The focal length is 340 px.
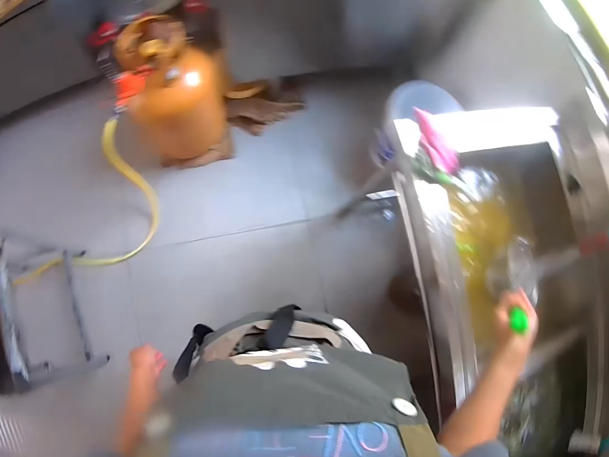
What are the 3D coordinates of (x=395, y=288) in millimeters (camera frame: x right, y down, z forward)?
(372, 245, 1317)

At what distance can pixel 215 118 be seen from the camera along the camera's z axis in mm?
1200

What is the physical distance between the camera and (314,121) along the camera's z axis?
1.474 metres

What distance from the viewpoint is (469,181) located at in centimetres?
80.1

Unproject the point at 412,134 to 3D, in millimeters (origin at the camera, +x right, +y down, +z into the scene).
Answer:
(221, -189, 639)

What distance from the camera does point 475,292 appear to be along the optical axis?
2.337 ft

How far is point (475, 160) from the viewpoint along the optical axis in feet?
2.596

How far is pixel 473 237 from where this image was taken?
800 mm

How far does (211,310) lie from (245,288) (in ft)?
0.539

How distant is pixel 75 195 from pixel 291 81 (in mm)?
1071

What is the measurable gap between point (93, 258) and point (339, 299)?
1046mm

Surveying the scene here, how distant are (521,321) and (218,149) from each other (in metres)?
1.208

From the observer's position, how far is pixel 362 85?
1.699 m

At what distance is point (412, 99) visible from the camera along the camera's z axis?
1115 mm

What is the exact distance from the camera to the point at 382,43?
1504 mm

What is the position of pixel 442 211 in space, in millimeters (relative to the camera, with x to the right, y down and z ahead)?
(278, -32, 634)

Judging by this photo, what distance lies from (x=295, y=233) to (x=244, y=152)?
0.402 meters

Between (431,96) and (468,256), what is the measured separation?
652 millimetres
